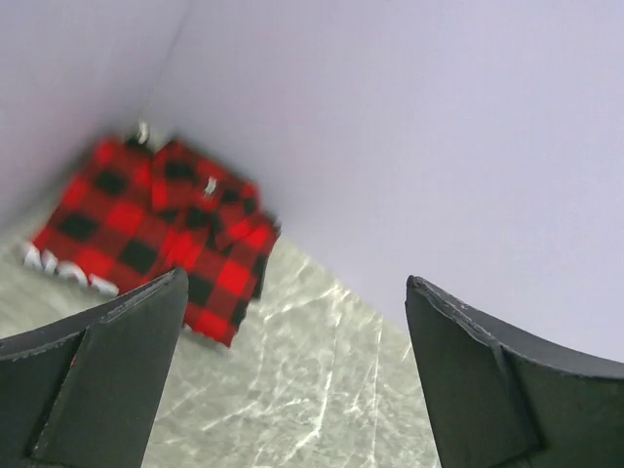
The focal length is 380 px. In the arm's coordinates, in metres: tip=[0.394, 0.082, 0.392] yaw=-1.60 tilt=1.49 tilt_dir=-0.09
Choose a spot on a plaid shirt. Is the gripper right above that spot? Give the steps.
Plaid shirt: at (157, 219)
Where the gripper would land: (93, 410)
Gap right in the image ≈ 0.000 m
Gap up in the image ≈ 0.220 m
Image right, in the arm's axes = (cos(yaw), sin(yaw)) = (cos(-1.60), sin(-1.60)) = (-0.029, -1.000)
Image up, in the arm's axes = (-sin(yaw), cos(yaw)) = (1.000, -0.029)
Move = gap right × image right + gap up × image up = 0.000 × (-0.029, -1.000) + 0.220 × (1.000, -0.029) = (0.220, -0.006) m
Target = tip + move = (0.394, 0.082) + (0.220, -0.006) = (0.614, 0.076) m
Distance to move = √(0.220² + (-0.006)²) = 0.220 m
Lined up (within 0.02 m)? 0.220 ≥ 0.02, so no
